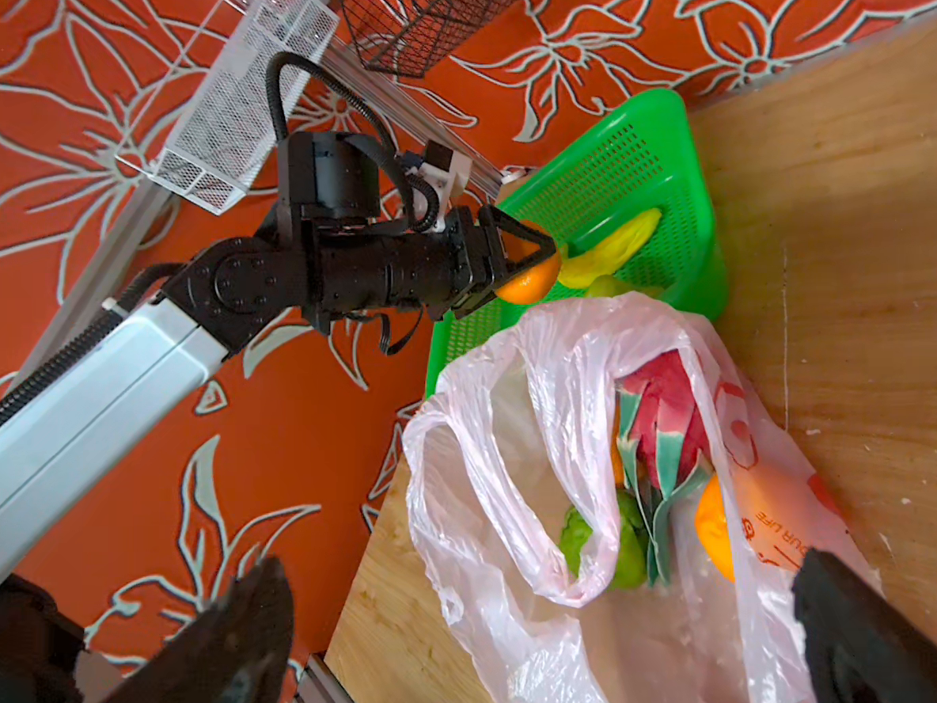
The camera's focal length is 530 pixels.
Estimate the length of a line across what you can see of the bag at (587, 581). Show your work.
Physical span ≈ 24.7 cm
Edges: (464, 646), (810, 465)
Span in the image = √((810 − 464)² + (646 − 465)²) = 390 px
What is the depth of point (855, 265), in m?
0.417
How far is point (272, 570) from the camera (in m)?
0.088
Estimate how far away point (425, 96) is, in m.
0.853
